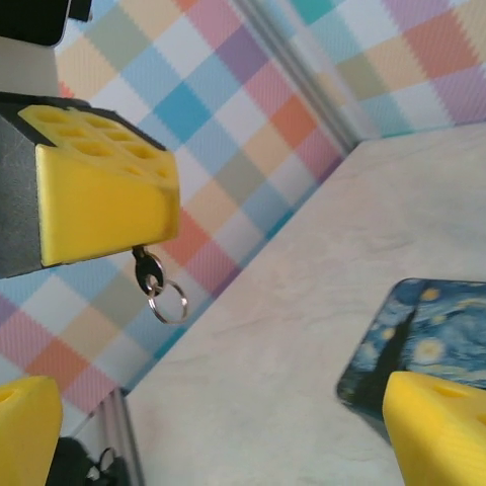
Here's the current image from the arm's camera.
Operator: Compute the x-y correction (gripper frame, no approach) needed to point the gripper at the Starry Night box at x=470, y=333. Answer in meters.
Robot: Right by 0.177 m, down by 0.106 m.
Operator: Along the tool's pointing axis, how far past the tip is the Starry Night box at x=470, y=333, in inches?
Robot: Around 6.1 in.
